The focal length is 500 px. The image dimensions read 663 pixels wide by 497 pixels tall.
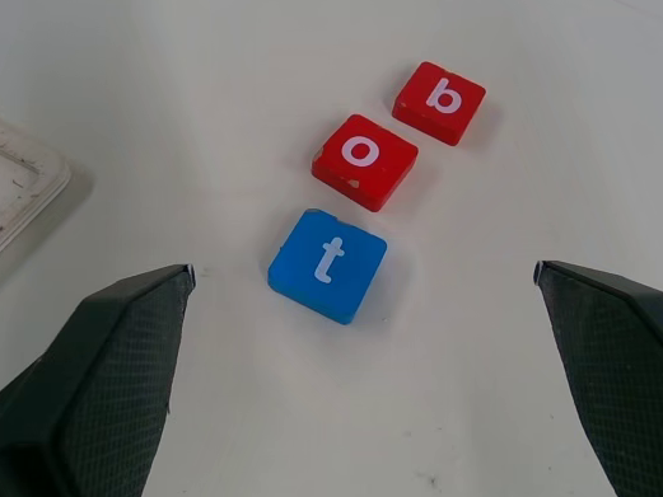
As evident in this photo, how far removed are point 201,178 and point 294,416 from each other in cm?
9.5

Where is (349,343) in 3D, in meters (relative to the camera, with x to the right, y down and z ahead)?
(0.006, 0.031, 0.164)

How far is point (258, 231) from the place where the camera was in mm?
181

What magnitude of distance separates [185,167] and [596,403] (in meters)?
0.16

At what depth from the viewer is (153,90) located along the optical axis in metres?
0.21

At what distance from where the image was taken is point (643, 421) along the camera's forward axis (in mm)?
69

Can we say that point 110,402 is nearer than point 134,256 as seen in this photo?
Yes

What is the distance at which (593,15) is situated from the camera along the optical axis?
25.2 centimetres

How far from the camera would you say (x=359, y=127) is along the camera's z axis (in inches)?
7.64

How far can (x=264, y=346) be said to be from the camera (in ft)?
0.53

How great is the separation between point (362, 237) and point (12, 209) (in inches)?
4.94

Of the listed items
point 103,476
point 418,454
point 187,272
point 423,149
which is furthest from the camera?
point 423,149

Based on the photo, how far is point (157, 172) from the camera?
192mm

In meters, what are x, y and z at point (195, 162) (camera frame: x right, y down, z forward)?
(-0.053, -0.034, 0.195)

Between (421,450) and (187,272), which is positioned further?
(421,450)

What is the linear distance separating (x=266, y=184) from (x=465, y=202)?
76 millimetres

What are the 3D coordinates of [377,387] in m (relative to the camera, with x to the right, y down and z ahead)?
(0.014, 0.043, 0.157)

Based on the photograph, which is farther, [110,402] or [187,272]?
[187,272]

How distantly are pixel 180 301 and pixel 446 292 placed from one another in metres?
0.10

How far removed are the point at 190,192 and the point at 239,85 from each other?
0.06 metres

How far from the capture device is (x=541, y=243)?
0.604 feet

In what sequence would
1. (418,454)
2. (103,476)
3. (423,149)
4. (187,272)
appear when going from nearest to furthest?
(103,476) < (187,272) < (418,454) < (423,149)

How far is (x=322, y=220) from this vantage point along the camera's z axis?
0.17m
